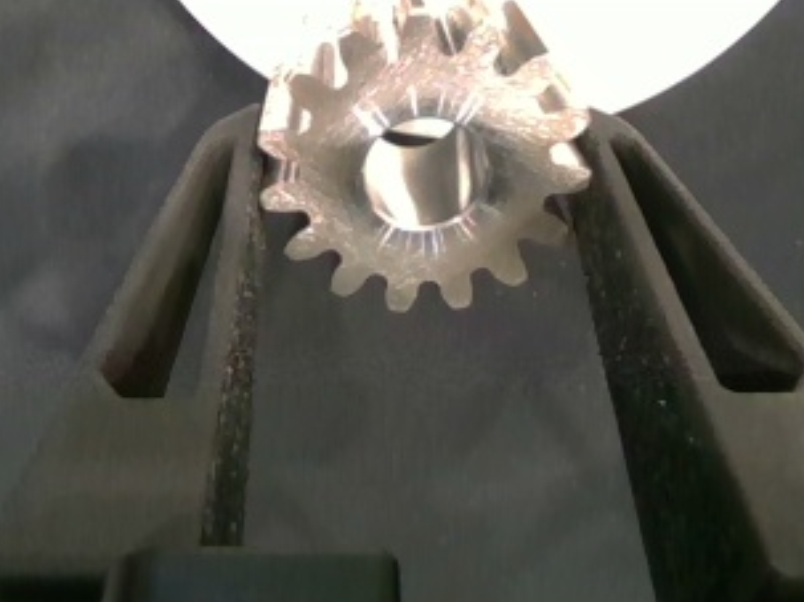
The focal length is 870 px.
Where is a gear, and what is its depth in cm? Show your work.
Pixel: (447, 194)
Edges: (288, 244), (551, 69)
Size in pixels = √((551 − 288)² + (244 − 69)²) = 316 px
True size ≈ 3.9 cm
Distance from the camera = focal length × true size / size in pixels = 870 × 3.9 / 316 = 10.7 cm
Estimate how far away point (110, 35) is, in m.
0.16
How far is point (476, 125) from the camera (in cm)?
10.5
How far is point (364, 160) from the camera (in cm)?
10.7
